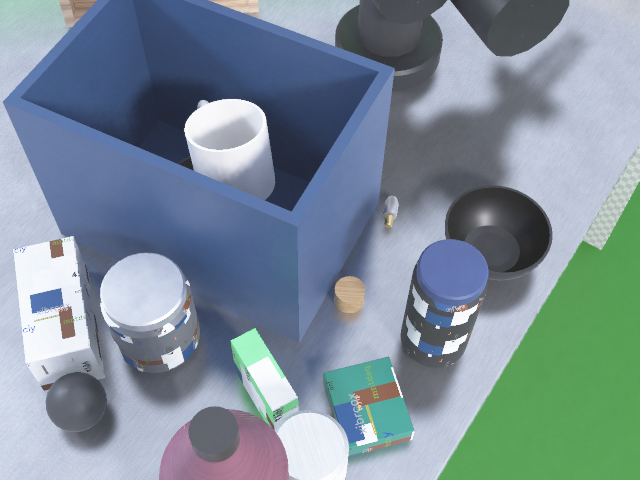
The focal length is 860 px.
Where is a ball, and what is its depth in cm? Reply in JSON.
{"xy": [76, 402], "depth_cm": 79.6}
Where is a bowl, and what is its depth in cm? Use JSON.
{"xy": [501, 229], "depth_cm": 96.5}
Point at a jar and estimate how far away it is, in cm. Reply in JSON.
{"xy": [150, 312], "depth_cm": 79.0}
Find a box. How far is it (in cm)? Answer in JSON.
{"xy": [263, 378], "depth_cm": 79.0}
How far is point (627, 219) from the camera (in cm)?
193.5
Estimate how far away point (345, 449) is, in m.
0.71
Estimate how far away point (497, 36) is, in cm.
93.0
